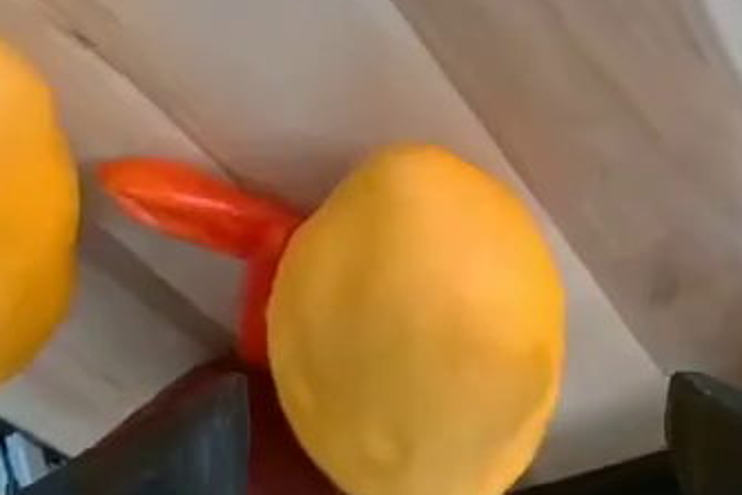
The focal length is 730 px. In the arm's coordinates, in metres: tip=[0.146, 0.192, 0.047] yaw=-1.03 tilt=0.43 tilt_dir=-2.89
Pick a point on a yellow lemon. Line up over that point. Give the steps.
Yellow lemon: pixel (413, 333)
Going straight down, the gripper lands at: (482, 323)
Gap right in the image: about -0.011 m
Gap up in the image: about -0.001 m
Image right, in the arm's axes = (cos(yaw), sin(yaw)) = (cos(-1.03), sin(-1.03)) = (0.515, -0.857)
Image up, in the arm's axes = (-sin(yaw), cos(yaw)) = (0.857, 0.515)
Move = gap right * image right + gap up * image up = -0.011 * (0.515, -0.857) + (-0.001) * (0.857, 0.515) = (-0.007, 0.009) m
Goal = tip + move = (0.146, 0.192) + (-0.007, 0.009) = (0.139, 0.201) m
Length of the move = sqrt((-0.007)^2 + 0.009^2) = 0.011 m
Lined up to begin with (within 0.02 m)? 0.011 < 0.02, so yes
